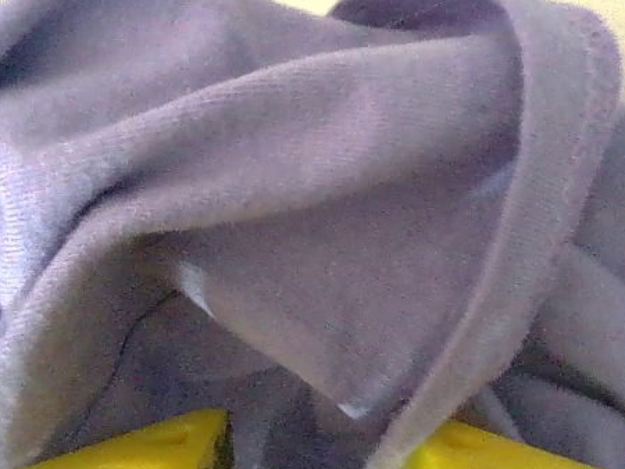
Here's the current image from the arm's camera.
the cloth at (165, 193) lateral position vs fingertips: 2.0 cm left
